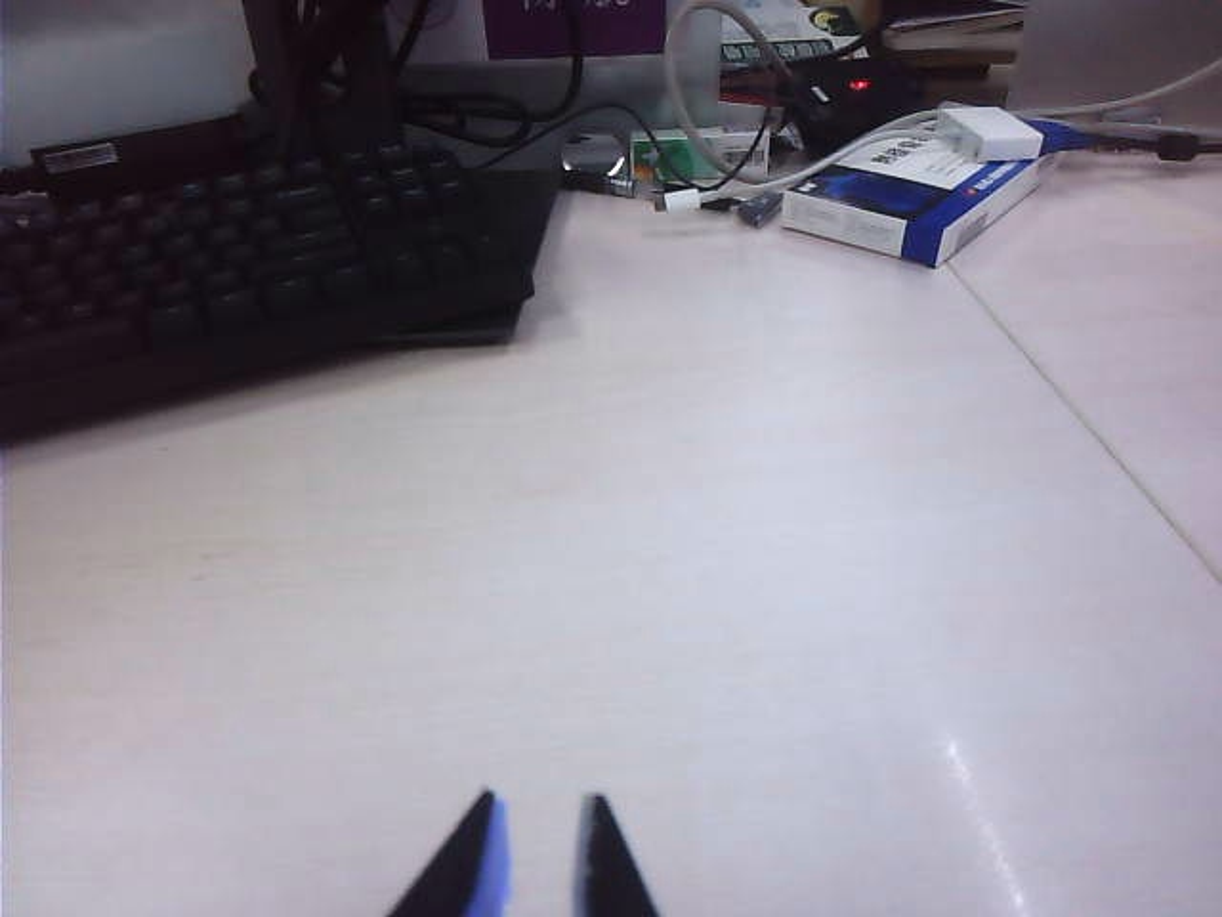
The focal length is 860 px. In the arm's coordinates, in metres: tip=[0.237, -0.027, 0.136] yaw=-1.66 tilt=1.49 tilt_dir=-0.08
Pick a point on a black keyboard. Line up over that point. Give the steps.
Black keyboard: at (251, 251)
Going straight down, the gripper lands: below the picture
Error right in the picture ≈ -0.172 m
Error up in the picture ≈ 0.327 m
Picture right, in the arm's axes = (cos(yaw), sin(yaw)) = (cos(-1.66), sin(-1.66)) = (-0.089, -0.996)
Picture up, in the arm's axes = (-sin(yaw), cos(yaw)) = (0.996, -0.089)
Move = error right * picture right + error up * picture up = -0.172 * (-0.089, -0.996) + 0.327 * (0.996, -0.089) = (0.341, 0.142) m
Goal = tip + move = (0.237, -0.027) + (0.341, 0.142) = (0.578, 0.115) m
Distance to move = sqrt(0.341^2 + 0.142^2) = 0.369 m
Lined up before moving (within 0.02 m)? 0.369 >= 0.02, so no
